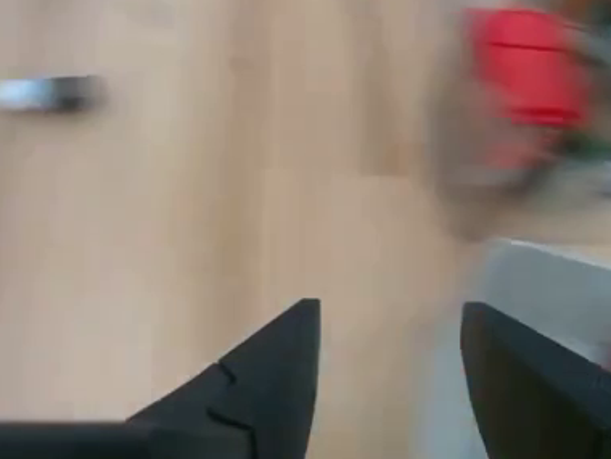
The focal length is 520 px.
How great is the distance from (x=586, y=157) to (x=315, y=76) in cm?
16.5

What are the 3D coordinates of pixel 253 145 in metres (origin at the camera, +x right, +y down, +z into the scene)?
(-0.029, -0.047, 0.301)

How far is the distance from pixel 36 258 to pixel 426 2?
0.956 feet

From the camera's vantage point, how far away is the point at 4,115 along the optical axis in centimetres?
29.3

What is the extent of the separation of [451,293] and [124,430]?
0.26m

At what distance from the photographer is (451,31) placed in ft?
1.15

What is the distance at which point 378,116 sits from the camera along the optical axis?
0.32 meters

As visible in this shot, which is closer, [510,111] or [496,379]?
[496,379]

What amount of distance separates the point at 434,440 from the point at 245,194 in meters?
0.16

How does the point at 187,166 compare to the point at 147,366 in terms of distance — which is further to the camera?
the point at 187,166

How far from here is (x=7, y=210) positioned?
273mm

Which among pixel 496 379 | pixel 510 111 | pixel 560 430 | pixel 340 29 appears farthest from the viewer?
pixel 340 29

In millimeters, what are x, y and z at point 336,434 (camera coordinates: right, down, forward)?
(15, 97, 246)

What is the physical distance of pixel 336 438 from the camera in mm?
245

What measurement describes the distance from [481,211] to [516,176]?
0.127 feet

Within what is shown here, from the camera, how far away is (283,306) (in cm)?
26.7

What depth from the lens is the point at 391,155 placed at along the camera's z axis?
308 mm

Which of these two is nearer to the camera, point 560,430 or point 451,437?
point 560,430

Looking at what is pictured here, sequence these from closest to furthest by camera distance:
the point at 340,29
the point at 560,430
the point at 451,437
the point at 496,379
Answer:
1. the point at 560,430
2. the point at 496,379
3. the point at 451,437
4. the point at 340,29

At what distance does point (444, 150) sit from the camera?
1.025 feet

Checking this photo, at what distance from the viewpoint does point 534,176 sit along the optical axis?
0.877 ft

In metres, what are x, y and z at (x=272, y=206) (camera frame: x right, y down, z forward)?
(-0.017, -0.012, 0.287)

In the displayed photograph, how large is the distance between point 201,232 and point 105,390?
87 mm
